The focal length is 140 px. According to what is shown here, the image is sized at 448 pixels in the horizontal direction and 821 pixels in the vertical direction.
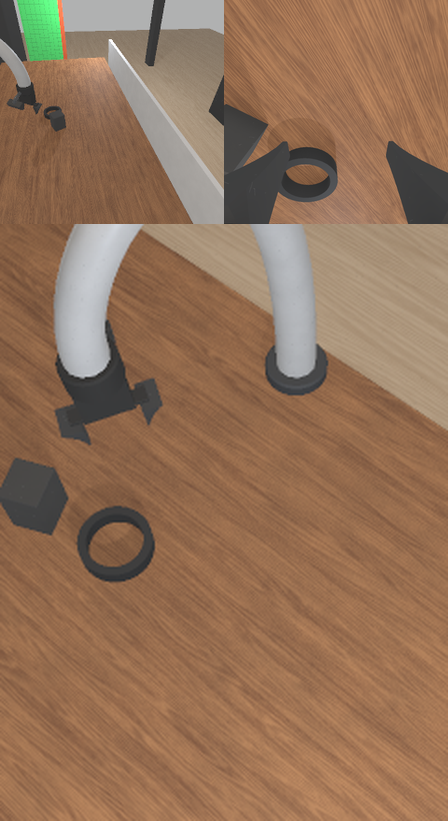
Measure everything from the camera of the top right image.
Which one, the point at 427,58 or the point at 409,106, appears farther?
the point at 409,106

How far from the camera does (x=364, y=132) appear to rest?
0.209 meters

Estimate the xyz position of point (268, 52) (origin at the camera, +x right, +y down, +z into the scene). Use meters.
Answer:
(-0.076, -0.068, 0.155)

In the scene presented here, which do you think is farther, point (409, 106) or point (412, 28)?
point (409, 106)

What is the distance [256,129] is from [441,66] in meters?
0.247

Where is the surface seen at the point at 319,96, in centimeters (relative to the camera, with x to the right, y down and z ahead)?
(-2.2, -2.0, 18.1)

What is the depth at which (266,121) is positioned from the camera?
0.629 ft

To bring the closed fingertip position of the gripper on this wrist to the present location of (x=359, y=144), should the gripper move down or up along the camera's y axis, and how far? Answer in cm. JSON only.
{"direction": "down", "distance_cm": 2.3}

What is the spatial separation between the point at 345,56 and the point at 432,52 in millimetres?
105

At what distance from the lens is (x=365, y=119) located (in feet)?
0.656

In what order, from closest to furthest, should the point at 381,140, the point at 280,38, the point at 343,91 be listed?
1. the point at 280,38
2. the point at 343,91
3. the point at 381,140

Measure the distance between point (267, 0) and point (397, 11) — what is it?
13.4 cm

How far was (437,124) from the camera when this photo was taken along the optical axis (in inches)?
8.31

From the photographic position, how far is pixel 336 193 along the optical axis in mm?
268

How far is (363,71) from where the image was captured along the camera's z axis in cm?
17.0

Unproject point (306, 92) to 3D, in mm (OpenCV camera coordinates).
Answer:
(-38, -25, 178)

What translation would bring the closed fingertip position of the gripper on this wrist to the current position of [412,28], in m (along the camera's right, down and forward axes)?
(0.084, -0.123, 0.045)

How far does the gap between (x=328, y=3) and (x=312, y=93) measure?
0.323ft

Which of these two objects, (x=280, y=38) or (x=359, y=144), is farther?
(x=359, y=144)

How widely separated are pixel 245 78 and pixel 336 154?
0.547 feet

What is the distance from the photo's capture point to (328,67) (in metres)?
0.166

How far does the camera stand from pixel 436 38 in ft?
0.522

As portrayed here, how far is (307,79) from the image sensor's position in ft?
0.559

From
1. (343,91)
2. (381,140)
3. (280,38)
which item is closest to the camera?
(280,38)

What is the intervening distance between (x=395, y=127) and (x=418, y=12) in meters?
0.145

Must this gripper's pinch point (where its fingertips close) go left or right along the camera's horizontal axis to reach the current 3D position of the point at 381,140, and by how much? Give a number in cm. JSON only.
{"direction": "right", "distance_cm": 7.0}

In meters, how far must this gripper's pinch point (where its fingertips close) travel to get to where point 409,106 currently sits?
0.140
